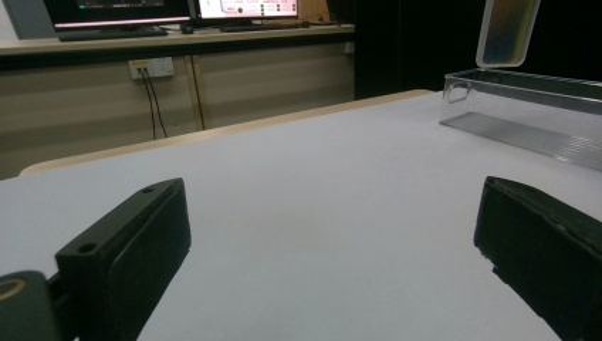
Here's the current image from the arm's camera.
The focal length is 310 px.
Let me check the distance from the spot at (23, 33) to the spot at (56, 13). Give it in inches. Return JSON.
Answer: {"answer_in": 52.7}
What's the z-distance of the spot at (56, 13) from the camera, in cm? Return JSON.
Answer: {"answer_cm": 138.9}
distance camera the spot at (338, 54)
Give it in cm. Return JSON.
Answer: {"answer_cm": 183.8}
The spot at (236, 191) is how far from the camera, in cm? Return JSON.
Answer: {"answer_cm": 31.6}
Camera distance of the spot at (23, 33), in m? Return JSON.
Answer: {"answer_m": 2.279}
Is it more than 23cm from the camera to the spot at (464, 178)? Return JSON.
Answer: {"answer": true}
